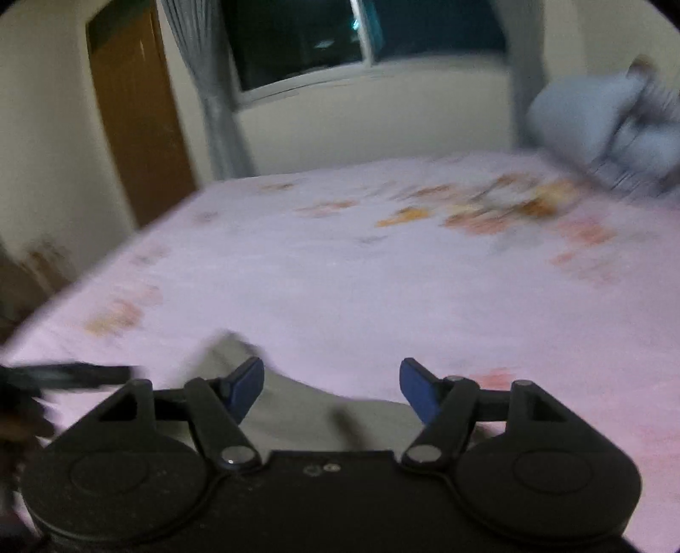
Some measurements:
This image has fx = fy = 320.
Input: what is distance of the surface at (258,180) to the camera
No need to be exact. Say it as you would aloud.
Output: four feet
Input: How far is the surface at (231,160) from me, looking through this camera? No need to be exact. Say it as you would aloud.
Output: five feet
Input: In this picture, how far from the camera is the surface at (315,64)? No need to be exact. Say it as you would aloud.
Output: five feet
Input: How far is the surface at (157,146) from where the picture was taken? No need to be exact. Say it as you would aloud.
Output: six feet
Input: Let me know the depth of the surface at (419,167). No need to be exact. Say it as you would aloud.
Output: three feet
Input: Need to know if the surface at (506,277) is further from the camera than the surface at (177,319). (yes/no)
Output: no
